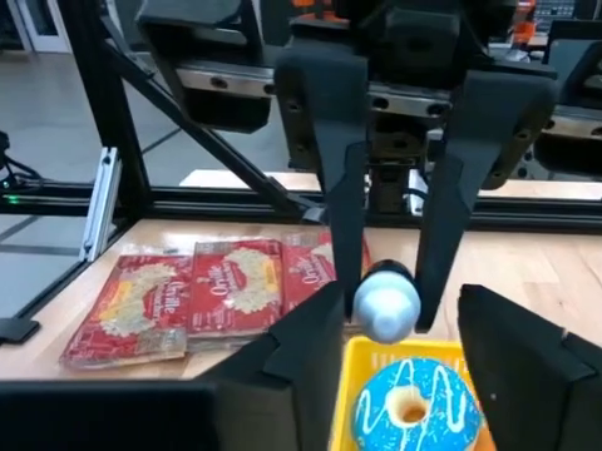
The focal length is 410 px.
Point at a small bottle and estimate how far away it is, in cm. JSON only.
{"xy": [388, 298], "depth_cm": 10.0}
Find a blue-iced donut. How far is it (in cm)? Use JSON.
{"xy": [415, 411], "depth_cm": 25.4}
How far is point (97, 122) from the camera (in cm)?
50.6
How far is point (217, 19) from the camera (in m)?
0.129
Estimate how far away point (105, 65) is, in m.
0.471
